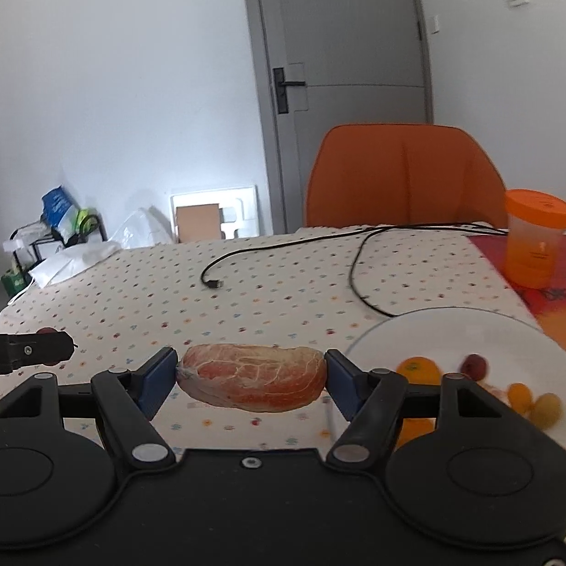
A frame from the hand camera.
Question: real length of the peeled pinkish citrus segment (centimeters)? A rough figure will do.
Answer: 6 centimeters

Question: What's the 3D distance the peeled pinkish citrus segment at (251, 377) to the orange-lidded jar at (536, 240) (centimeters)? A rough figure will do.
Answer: 39 centimeters

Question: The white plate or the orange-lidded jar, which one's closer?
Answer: The white plate

